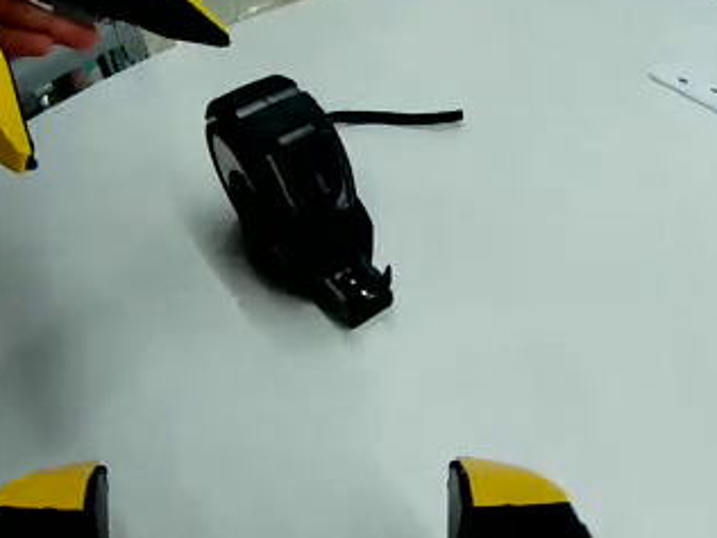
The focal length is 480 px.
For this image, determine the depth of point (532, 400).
7.1 inches

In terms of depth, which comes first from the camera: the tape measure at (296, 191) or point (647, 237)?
the tape measure at (296, 191)

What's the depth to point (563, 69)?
14.6 inches

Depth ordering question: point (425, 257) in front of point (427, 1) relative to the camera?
yes

